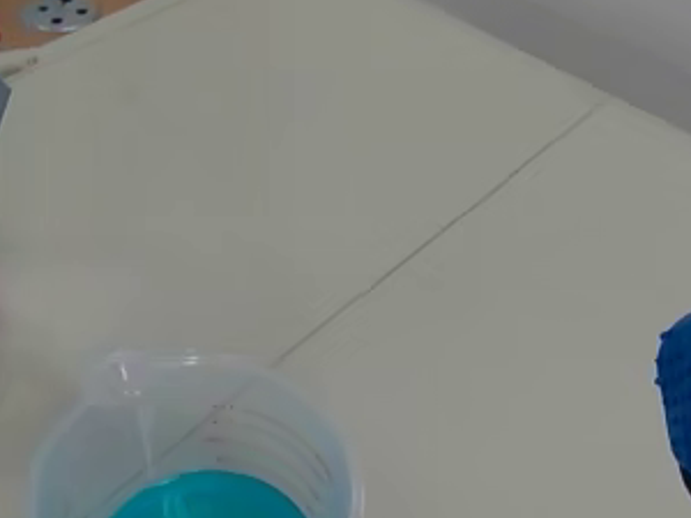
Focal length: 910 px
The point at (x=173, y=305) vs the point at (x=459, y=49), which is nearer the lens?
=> the point at (x=173, y=305)
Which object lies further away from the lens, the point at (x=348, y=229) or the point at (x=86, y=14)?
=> the point at (x=86, y=14)
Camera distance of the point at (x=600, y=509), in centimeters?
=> 34.3 cm
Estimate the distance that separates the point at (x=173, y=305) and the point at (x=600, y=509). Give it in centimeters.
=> 20.4 cm
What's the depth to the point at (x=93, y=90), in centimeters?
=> 52.0 cm
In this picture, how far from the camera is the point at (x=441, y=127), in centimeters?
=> 50.7 cm
